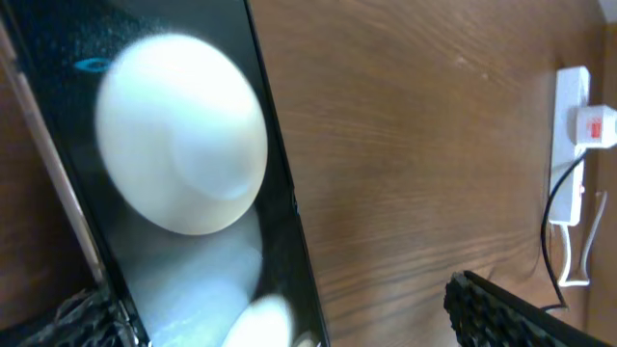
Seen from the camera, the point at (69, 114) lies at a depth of 3 inches.
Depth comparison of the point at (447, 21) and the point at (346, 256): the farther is the point at (447, 21).
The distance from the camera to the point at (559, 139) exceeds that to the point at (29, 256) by 13 inches.
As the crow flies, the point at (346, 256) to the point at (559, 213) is 16 inches.
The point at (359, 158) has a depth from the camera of 6 inches.
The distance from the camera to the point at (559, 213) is 16 inches.
